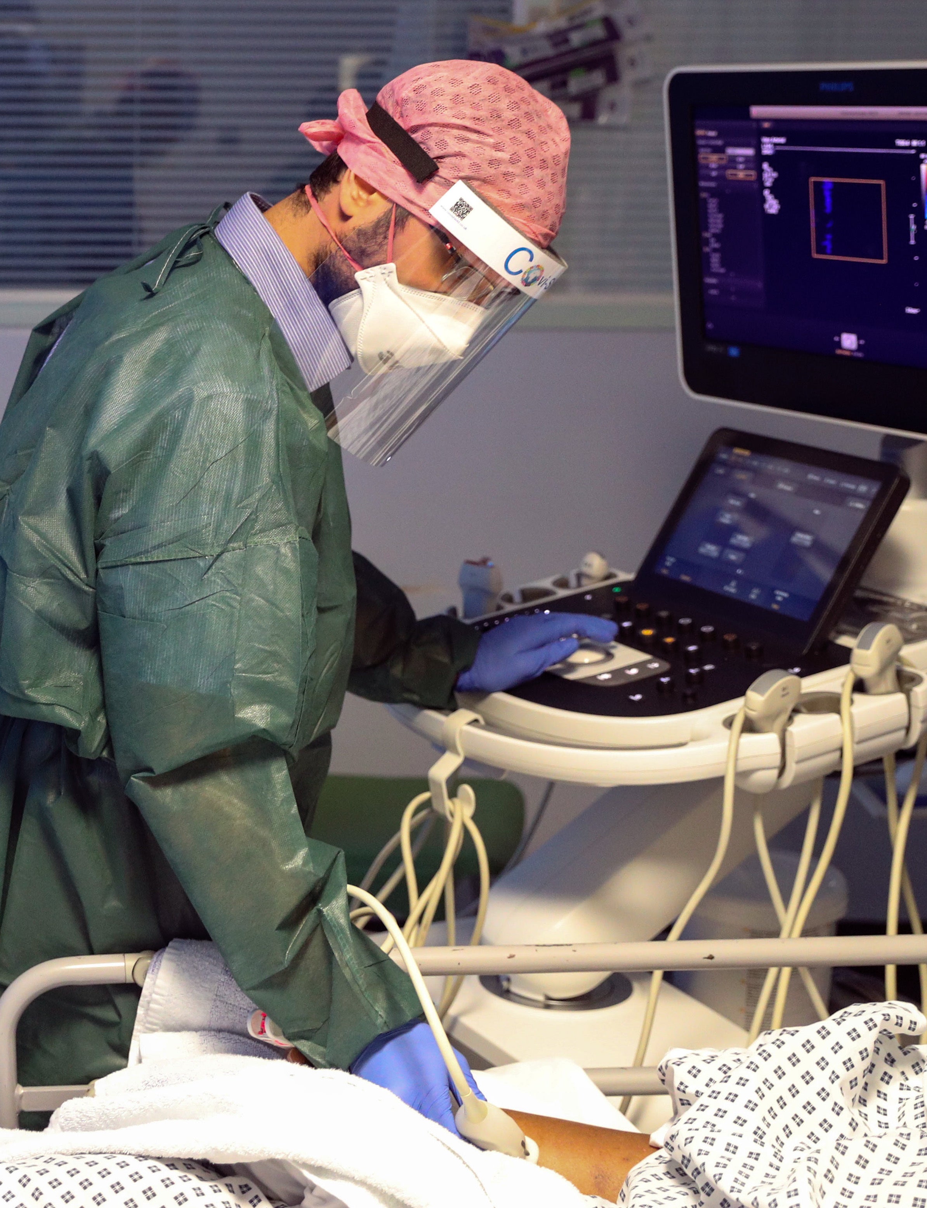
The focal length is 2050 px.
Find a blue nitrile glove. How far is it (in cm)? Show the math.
Location: (530, 648)
Edge pixels: (457, 679), (613, 621)
Apparent size = sqrt((613 - 457)^2 + (679 - 621)^2) = 166 px
True size: about 18.6 cm
Depth = focal length * true size / apparent size = 2050 * 18.6 / 166 = 229.7 cm
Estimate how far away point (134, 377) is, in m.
1.826
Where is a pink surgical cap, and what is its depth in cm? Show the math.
Location: (462, 141)
Edge pixels: (305, 122), (566, 165)
Apparent size = sqrt((566 - 305)^2 + (165 - 122)^2) = 265 px
True size: about 25.2 cm
Depth = focal length * true size / apparent size = 2050 * 25.2 / 265 = 194.9 cm
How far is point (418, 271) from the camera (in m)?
1.936
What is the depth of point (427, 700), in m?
2.301
